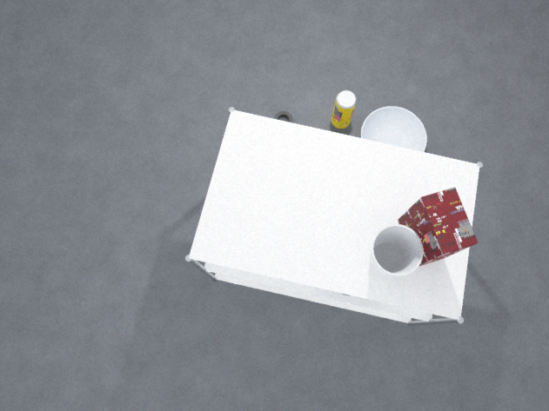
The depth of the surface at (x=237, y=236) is 0.9 m.
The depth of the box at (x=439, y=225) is 0.7 m.
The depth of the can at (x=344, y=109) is 1.2 m.
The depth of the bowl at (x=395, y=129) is 1.3 m.
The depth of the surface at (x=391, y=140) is 1.3 m.
